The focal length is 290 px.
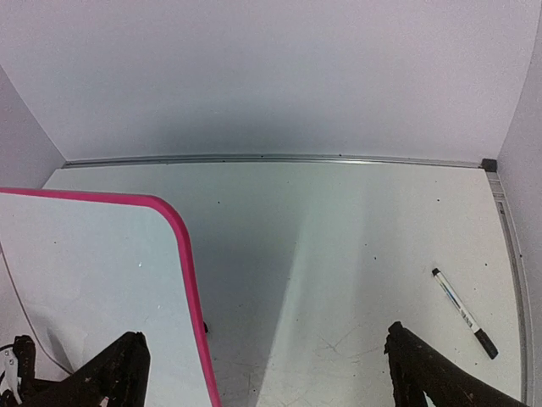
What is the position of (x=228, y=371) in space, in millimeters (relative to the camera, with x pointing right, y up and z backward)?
(-44, -203, -314)

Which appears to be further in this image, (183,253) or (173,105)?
(173,105)

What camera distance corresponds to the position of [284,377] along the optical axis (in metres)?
0.297

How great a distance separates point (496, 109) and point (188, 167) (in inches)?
22.91

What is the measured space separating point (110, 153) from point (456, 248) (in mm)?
810

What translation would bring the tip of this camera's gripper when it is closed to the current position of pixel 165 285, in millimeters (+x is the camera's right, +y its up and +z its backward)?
(-62, 2, -72)

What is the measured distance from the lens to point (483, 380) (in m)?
0.227

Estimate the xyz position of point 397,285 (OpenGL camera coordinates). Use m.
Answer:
(0.169, -0.102, -0.336)

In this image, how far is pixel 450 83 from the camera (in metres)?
0.348

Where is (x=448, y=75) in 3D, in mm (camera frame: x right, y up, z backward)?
(269, 189, -340)

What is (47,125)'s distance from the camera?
68.9cm

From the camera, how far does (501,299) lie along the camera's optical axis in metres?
0.277

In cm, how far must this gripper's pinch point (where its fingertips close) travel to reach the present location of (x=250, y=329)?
27.3

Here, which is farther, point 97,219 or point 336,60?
point 336,60

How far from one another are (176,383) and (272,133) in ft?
1.432

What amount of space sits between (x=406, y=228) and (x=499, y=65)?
287 mm

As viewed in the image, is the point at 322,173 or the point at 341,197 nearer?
the point at 341,197

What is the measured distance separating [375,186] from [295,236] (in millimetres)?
154

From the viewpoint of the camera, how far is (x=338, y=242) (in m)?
0.398

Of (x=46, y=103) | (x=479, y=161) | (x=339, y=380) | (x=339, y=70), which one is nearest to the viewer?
(x=339, y=380)

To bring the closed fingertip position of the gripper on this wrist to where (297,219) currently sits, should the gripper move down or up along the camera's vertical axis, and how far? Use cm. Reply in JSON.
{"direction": "up", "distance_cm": 2.9}

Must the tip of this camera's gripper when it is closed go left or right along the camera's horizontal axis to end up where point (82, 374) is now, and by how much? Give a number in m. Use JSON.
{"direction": "left", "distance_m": 0.051}

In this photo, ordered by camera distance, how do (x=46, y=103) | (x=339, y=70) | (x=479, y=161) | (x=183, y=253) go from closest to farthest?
(x=183, y=253) → (x=339, y=70) → (x=479, y=161) → (x=46, y=103)

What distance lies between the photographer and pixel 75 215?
178 mm

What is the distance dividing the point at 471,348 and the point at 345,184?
311mm

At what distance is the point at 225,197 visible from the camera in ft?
1.643

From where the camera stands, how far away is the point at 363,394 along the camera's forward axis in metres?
0.263
